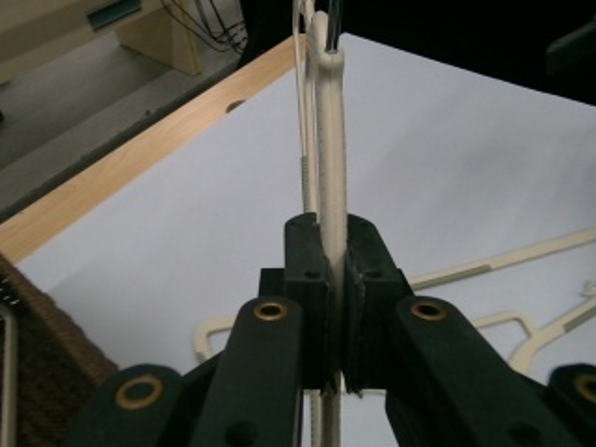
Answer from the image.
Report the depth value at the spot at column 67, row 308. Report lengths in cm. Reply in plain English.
The camera sees the spot at column 67, row 308 at a depth of 37.9 cm.
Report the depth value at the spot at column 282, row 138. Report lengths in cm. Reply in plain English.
The camera sees the spot at column 282, row 138 at a depth of 53.0 cm.
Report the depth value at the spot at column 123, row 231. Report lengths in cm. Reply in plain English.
The camera sees the spot at column 123, row 231 at a depth of 43.9 cm.
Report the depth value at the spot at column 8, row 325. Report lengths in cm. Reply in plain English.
The camera sees the spot at column 8, row 325 at a depth of 35.4 cm.
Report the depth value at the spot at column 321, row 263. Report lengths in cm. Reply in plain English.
The camera sees the spot at column 321, row 263 at a depth of 8.4 cm.
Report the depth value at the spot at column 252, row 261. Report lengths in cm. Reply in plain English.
The camera sees the spot at column 252, row 261 at a depth of 40.8 cm.
